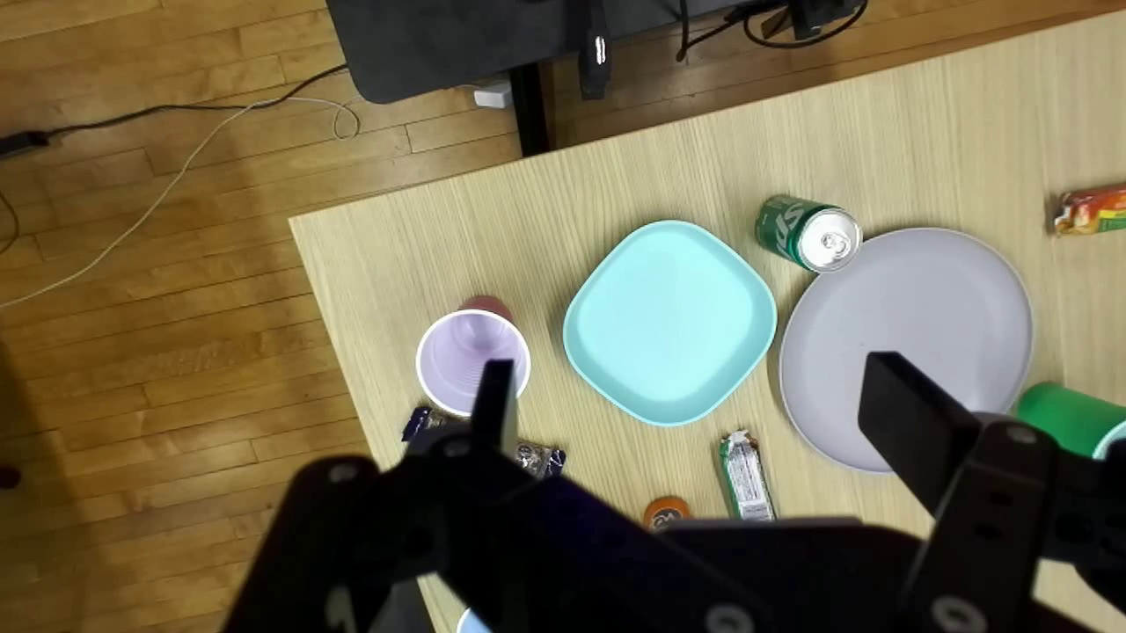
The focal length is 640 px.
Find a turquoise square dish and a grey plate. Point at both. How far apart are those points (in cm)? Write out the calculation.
Turquoise square dish: pixel (671, 321), depth ~ 65.1 cm
Grey plate: pixel (942, 290), depth ~ 65.1 cm
Difference in the image plane ~ 27.5 cm
Depth difference = 65.1 - 65.1 = 0.0 cm
Distance = sqrt(difference in the image plane**2 + depth difference**2) = sqrt(27.5**2 + 0.0**2) = 27.5 cm
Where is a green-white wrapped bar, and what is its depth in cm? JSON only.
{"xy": [749, 479], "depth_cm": 67.4}
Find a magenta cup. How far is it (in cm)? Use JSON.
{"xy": [461, 346], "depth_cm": 63.8}
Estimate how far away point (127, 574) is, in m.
1.521
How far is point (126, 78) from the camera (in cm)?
121.9
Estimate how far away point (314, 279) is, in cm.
62.2
